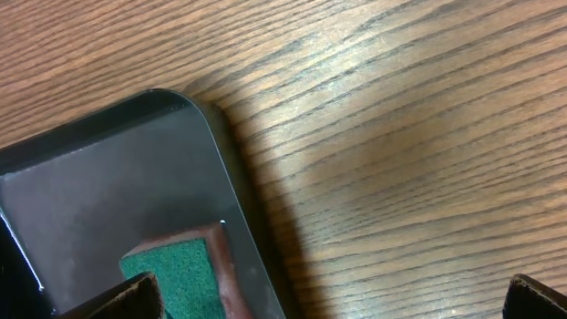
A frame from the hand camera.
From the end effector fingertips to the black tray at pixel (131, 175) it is 181mm.
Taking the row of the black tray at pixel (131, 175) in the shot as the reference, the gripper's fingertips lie below it.
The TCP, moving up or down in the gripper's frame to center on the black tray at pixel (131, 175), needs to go 30mm down.
